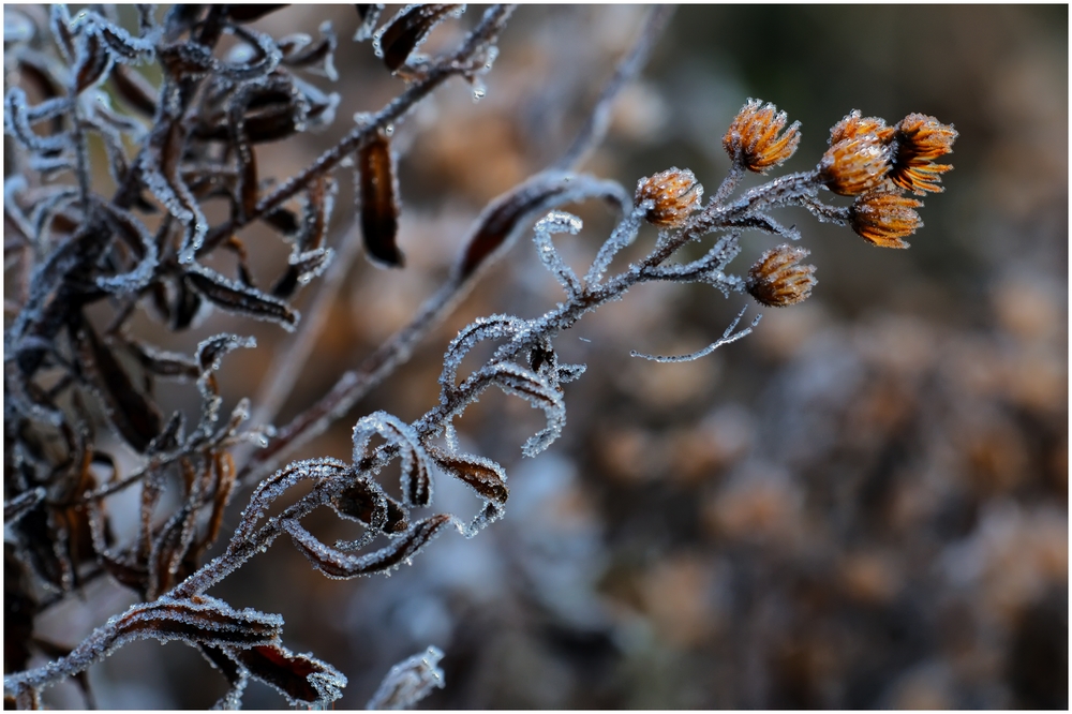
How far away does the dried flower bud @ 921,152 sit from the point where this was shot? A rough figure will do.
0.18 m or so.

